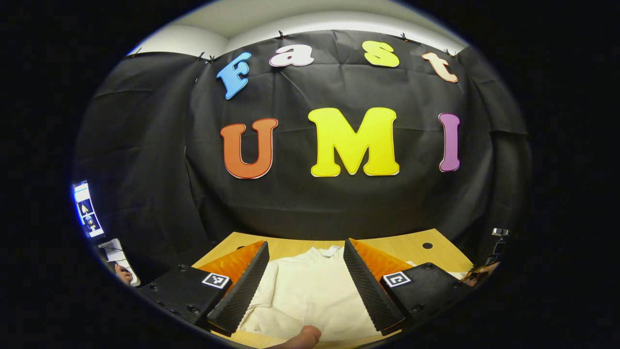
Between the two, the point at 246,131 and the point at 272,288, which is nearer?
the point at 272,288

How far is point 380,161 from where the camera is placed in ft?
1.775

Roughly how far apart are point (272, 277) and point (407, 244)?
1.937 ft

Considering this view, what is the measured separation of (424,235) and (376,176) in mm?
460

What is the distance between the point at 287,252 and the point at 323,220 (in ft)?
0.700

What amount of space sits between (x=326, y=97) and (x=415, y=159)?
1.510 feet

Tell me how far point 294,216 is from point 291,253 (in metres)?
0.184

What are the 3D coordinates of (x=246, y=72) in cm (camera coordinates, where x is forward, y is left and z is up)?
(56.8, 32.7, 63.0)

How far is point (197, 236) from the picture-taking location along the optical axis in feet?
2.303

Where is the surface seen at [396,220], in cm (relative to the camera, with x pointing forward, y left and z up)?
(59.3, -38.9, -20.4)

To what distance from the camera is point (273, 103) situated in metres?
0.588

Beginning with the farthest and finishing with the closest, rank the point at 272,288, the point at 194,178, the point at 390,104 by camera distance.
the point at 194,178 > the point at 390,104 > the point at 272,288

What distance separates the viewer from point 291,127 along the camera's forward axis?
586mm

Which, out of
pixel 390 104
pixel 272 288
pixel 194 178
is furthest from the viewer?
pixel 194 178

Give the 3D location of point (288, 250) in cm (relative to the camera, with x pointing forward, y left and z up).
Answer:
(57.9, 8.7, -33.3)

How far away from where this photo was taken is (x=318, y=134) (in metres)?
0.565

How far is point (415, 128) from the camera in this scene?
0.491m

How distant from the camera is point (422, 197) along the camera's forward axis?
0.544m

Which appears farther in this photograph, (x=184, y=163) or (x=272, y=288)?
(x=184, y=163)

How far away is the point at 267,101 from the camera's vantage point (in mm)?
591

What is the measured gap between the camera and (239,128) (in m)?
0.627

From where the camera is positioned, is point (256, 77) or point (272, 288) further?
point (256, 77)

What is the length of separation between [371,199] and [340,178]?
165 mm
